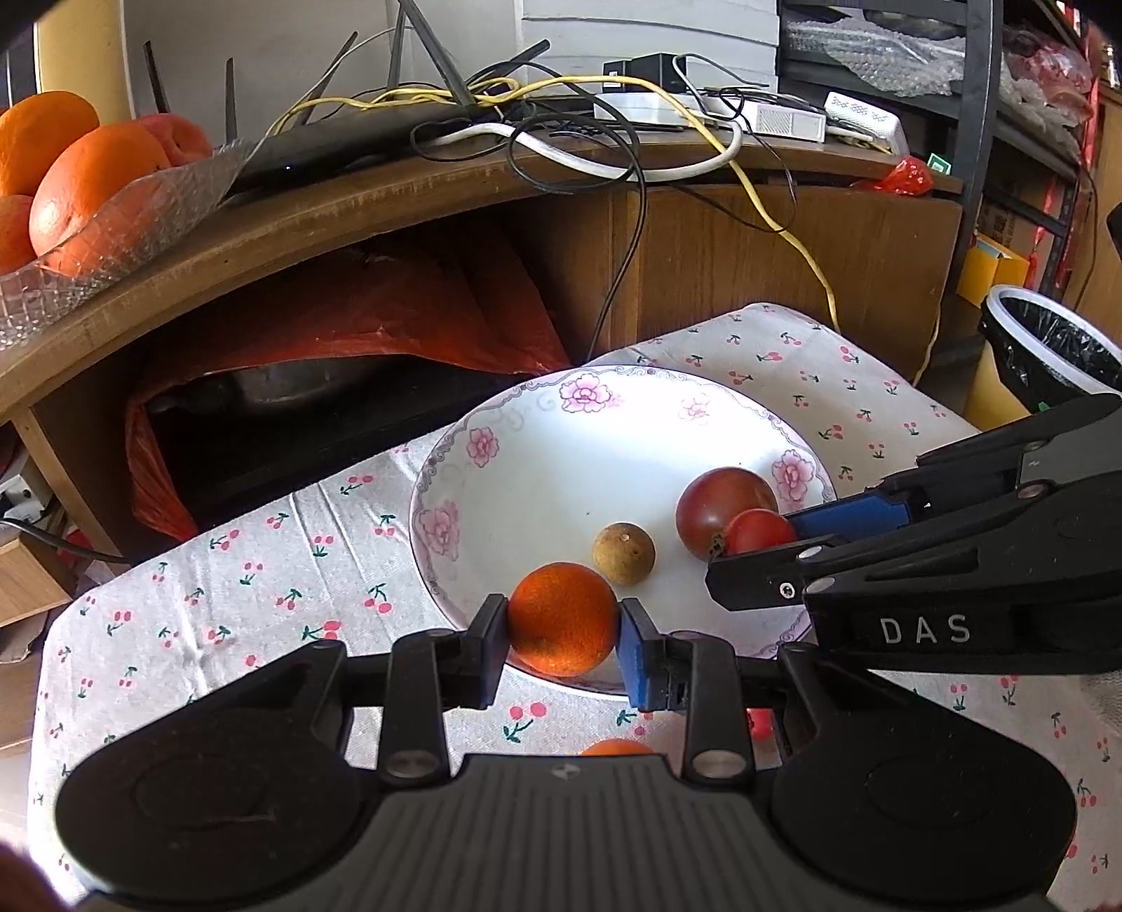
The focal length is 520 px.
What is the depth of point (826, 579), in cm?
10.8
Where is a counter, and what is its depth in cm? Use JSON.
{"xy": [232, 562], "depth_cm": 22.1}
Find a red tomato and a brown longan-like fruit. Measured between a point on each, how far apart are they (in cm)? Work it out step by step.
Red tomato: pixel (756, 532), depth ≈ 16.7 cm
Brown longan-like fruit: pixel (623, 553), depth ≈ 20.0 cm
Difference in the image plane ≈ 4.3 cm
Depth difference = 20.0 - 16.7 = 3.3 cm
Total distance = sqrt(difference in the image plane^2 + depth difference^2) = sqrt(4.3^2 + 3.3^2) = 5.4 cm
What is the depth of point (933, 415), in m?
0.283
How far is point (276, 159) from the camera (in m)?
0.270
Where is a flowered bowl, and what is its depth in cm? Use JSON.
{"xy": [491, 450], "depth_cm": 25.4}
